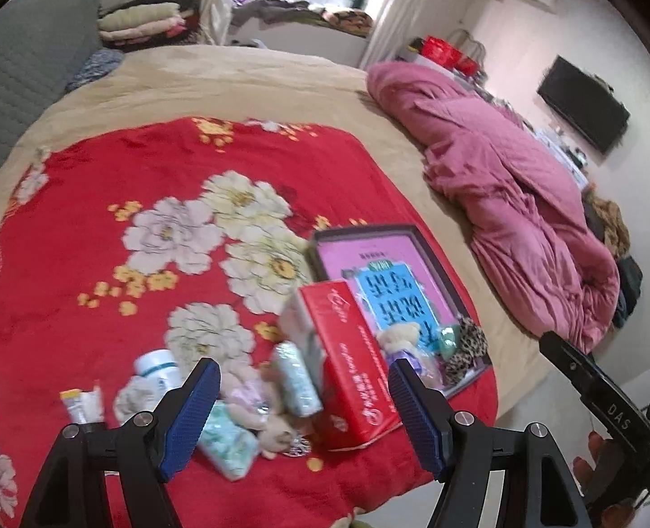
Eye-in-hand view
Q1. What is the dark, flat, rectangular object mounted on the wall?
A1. It is a television.

Q2. Let me know the depth of pixel (432, 223). Reply in plain English.
A2. 62.6 centimetres or so.

Q3. Distance from camera: which is greater, pixel (289, 366) or pixel (219, 219)? Reply in plain English.
A3. Pixel (219, 219).

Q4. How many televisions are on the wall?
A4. There is one television on the wall.

Q5. how far away is pixel (253, 120) from the camera in this shot
Reply in plain English.
A5. Somewhere near 61.0 centimetres.

Q6. At what distance from the camera does the red blanket at (87, 233) appear? Reply in plain English.
A6. That's 32.4 centimetres.

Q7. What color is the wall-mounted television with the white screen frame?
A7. The television is black, not white-framed.

